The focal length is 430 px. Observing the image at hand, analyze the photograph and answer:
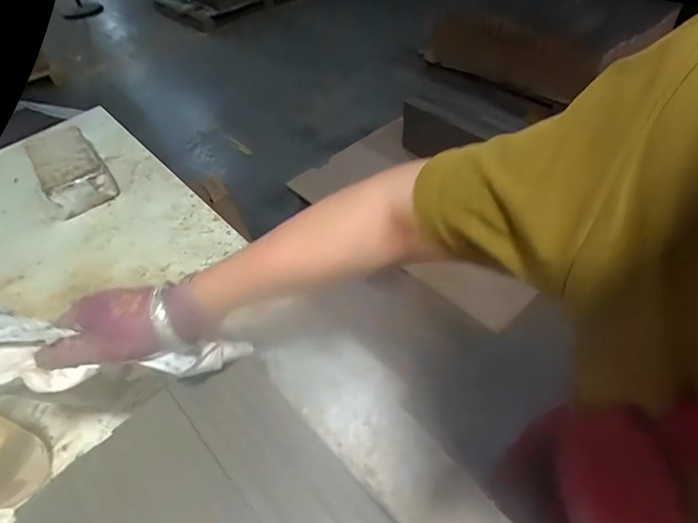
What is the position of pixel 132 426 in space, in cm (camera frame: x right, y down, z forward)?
(-20.8, 15.9, 41.1)

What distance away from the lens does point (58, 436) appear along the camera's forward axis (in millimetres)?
502

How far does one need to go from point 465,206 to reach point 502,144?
0.145ft

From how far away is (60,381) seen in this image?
353mm

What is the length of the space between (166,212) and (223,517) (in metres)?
0.54

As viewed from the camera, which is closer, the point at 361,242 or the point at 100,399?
the point at 361,242

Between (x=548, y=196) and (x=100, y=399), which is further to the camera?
(x=100, y=399)

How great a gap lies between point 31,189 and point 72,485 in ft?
2.34

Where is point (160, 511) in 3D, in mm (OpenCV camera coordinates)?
(-159, 212, 363)

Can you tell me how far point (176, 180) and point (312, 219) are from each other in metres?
0.57

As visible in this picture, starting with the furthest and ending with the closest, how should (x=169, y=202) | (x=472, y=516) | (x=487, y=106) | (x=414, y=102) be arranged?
(x=487, y=106), (x=414, y=102), (x=169, y=202), (x=472, y=516)

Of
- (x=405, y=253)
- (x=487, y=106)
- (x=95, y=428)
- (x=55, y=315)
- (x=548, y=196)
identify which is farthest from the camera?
(x=487, y=106)

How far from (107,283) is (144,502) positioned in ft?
1.23

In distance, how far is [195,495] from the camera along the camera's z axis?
367mm

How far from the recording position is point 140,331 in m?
0.35

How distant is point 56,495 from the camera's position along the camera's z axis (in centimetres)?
37.4

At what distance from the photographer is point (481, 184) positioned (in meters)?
0.25

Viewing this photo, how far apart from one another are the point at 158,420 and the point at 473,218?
0.35 meters

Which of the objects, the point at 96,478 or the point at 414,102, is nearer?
the point at 96,478

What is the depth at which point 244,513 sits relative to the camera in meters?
0.35

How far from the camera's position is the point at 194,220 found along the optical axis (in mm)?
742

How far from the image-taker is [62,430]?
1.660 ft

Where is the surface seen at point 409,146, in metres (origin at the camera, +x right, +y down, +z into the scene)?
(0.371, -0.706, 2.610)
